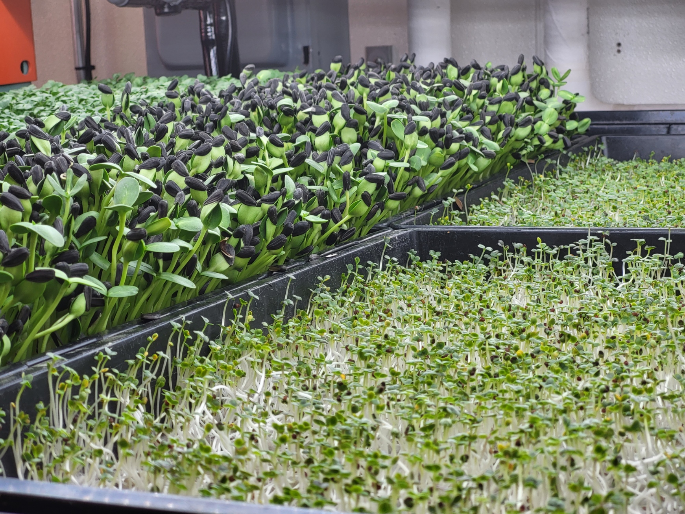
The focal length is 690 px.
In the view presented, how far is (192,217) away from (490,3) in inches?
141

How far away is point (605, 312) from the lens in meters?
1.12

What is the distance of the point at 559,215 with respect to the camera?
1899 millimetres

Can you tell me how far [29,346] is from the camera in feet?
3.03

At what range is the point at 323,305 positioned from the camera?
4.06 feet

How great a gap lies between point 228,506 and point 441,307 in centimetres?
75

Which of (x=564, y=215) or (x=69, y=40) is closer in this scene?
(x=564, y=215)

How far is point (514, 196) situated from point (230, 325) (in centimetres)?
133

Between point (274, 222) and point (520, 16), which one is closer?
point (274, 222)

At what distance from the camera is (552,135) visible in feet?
8.48

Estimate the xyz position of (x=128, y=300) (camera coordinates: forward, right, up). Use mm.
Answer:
(1062, -328, -66)

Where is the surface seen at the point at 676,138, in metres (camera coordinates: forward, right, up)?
(3.12, 1.51, 0.53)

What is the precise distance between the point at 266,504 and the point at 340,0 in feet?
12.9

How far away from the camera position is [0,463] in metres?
0.74

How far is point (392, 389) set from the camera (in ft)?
2.77

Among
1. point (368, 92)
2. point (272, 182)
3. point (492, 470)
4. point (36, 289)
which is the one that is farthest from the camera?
point (368, 92)

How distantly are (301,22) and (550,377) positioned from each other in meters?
3.24

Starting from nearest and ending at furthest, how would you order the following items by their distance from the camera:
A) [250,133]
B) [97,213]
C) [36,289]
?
[36,289]
[97,213]
[250,133]

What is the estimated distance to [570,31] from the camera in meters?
3.67

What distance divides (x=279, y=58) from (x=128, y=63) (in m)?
1.37

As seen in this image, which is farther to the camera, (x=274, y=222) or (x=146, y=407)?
(x=274, y=222)

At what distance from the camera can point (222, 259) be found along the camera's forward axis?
114 centimetres

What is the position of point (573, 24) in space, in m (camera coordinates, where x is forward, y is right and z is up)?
(3.65, 1.22, 1.23)
